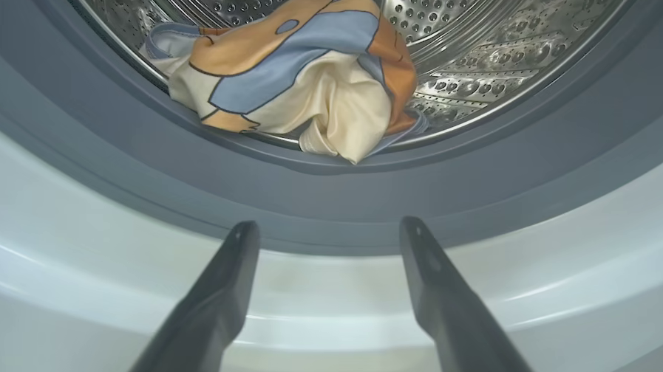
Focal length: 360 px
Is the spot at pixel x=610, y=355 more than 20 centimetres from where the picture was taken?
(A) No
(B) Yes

B

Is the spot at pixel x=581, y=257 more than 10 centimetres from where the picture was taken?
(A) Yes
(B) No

A

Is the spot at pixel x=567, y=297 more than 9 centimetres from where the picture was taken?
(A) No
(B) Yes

B

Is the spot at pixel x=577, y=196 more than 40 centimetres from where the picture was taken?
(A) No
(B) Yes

A

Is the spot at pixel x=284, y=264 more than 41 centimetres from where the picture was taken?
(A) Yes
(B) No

B

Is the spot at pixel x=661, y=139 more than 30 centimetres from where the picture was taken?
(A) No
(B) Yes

A

